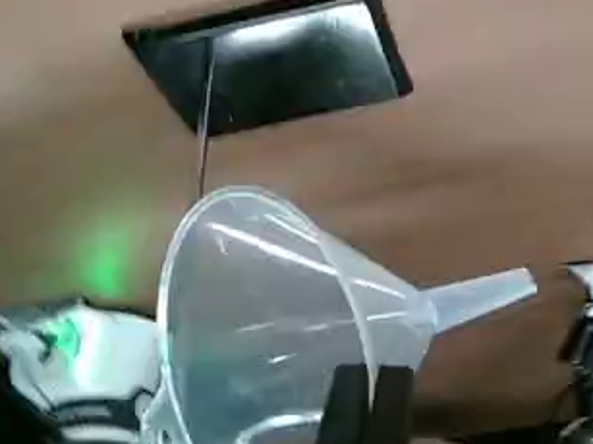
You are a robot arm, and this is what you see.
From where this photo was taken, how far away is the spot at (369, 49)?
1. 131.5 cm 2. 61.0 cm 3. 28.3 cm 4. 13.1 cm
2
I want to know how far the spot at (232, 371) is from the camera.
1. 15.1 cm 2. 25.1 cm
2
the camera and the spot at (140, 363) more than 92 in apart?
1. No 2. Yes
1
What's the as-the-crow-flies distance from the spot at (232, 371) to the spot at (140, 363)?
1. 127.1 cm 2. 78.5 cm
2
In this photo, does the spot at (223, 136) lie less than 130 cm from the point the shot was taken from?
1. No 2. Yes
2
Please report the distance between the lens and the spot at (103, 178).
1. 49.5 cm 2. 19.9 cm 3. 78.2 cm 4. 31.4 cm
3
